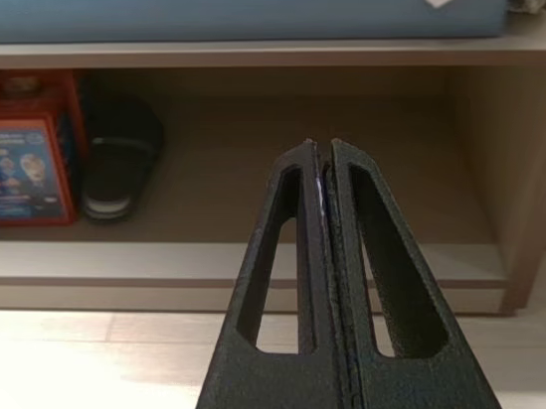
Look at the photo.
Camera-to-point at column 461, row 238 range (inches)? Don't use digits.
thirty-eight inches

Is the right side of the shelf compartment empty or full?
Empty

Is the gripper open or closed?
Closed

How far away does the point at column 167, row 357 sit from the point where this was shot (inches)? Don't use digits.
thirty-six inches

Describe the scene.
A dark gripper points toward a low, wood-toned shelf compartment above a pale floor. On the left of the compartment are a red box with a blue printed panel and a dark, rounded object. A large blue object rests on the surface above.

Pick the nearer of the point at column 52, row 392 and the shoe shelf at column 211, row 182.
the point at column 52, row 392

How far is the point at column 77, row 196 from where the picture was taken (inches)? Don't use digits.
thirty-nine inches

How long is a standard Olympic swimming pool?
An Olympic swimming pool is 50 metres long.

